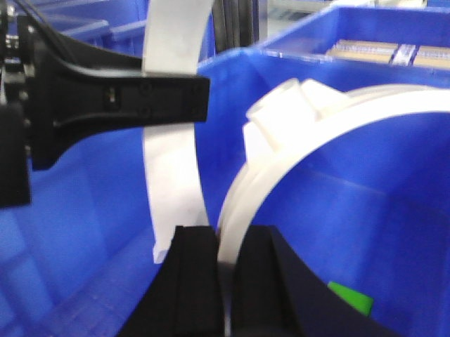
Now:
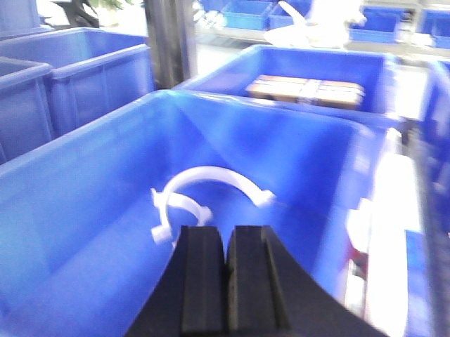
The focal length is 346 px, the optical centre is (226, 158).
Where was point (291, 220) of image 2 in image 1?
[395, 213]
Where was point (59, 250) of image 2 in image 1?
[119, 232]
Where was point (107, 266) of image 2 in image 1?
hidden
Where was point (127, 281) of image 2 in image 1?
hidden
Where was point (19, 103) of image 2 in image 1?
hidden
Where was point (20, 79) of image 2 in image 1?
[77, 35]
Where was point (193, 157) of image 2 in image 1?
hidden
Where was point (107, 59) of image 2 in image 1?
hidden
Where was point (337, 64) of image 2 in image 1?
[437, 27]
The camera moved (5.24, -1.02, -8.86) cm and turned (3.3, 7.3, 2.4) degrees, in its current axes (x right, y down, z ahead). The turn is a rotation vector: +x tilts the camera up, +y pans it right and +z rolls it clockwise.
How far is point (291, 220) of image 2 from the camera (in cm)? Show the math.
In image 1: (395, 213)
Lens distortion: small
Corrected for the turn = (395, 213) rotated by (-3.3, -7.3, -2.4) degrees = (347, 224)
Shift in x = 347 − 291 = 56 px
Pixels from centre = 347 − 226 = 121 px
Depth = (focal length × move right − pixels from centre × move ahead) / shift = (346 × 5.24 − 121 × (-8.86)) / 56 = (1813.04 − (-1072.06)) / 56 = 2885.1 / 56 = 51.5 cm
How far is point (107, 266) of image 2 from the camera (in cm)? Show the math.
In image 1: hidden, so can't triangulate
Depth by eye ≈ 44.0 cm
